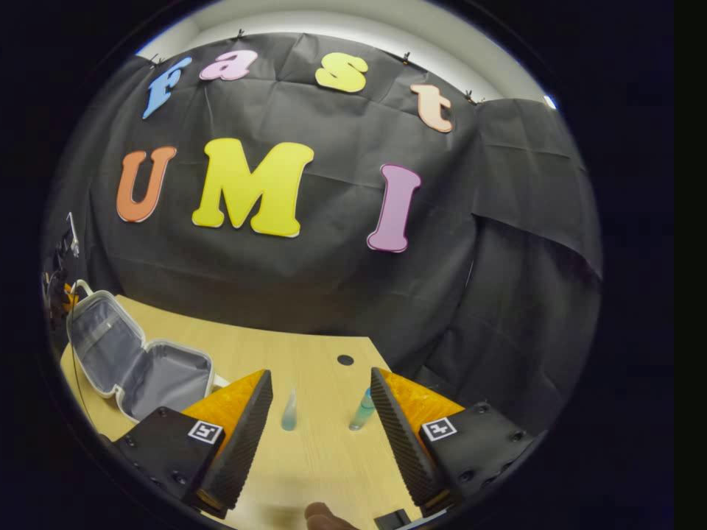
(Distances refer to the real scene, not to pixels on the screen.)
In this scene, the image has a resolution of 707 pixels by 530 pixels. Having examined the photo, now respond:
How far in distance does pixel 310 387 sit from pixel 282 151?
77.1 cm

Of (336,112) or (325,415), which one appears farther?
(336,112)

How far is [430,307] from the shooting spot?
3.050ft

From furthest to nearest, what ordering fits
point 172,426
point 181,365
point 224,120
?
point 224,120 > point 181,365 > point 172,426

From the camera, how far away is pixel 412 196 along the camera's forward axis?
0.793m

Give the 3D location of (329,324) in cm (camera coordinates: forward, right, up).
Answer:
(82.9, -8.1, -23.6)

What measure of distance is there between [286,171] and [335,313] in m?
0.556

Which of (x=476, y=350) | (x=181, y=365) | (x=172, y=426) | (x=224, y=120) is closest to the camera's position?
(x=172, y=426)

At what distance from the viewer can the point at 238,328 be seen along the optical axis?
2.398 feet

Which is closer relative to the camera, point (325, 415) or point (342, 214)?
point (325, 415)

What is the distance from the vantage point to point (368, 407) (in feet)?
1.289

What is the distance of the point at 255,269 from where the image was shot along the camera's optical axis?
27.94 inches

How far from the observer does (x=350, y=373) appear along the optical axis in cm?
64.7

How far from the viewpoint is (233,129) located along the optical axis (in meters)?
0.586

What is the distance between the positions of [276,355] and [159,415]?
2.178ft

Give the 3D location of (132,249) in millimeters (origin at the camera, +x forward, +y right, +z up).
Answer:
(580, -754, 87)

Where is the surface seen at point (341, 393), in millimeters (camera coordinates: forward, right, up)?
(548, -20, -376)

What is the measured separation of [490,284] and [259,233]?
0.888 meters

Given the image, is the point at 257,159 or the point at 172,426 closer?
the point at 172,426

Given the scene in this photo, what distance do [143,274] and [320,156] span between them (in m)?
0.756

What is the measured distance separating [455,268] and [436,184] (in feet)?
1.209

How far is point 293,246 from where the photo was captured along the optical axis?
725 mm

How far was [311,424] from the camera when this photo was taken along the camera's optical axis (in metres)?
0.412
